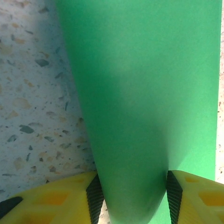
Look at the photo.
To point right at the sheet located at <141, 93>, I need to shift 0.3 centimetres right and 4.5 centimetres up.
Seen from the camera, the sheet located at <141, 93> lies at a depth of 7.7 centimetres.
